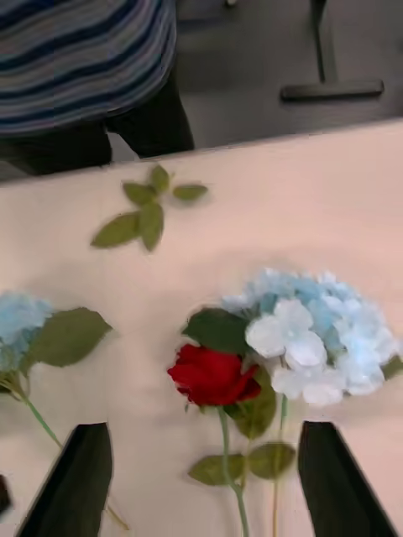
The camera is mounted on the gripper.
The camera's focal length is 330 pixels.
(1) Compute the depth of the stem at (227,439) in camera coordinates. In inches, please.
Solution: 13.6 in.
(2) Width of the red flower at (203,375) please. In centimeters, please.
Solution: It measures about 5.3 cm.
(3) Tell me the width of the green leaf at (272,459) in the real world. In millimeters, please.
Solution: 43 mm or so.
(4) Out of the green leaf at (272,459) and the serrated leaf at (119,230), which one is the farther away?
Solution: The serrated leaf.
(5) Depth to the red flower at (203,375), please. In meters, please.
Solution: It's 0.310 m away.
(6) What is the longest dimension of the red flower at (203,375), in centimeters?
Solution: About 8.8 cm.
